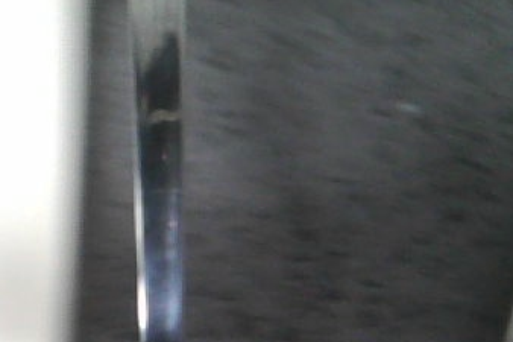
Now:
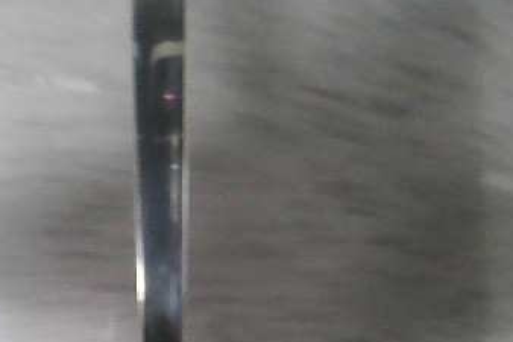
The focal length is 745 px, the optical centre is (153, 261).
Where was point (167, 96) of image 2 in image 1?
moved
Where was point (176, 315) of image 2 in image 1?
moved
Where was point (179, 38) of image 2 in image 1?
moved
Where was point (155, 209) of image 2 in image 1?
moved
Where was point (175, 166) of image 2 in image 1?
moved
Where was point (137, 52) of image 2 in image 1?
moved
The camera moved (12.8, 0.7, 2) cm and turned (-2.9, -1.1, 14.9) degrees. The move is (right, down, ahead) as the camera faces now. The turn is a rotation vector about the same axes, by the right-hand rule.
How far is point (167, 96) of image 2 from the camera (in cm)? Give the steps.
Match in image 1: it moved, so can't triangulate
Estimated depth ≈ 10.5 cm
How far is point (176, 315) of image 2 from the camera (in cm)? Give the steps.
Match in image 1: it moved, so can't triangulate
Estimated depth ≈ 11.2 cm
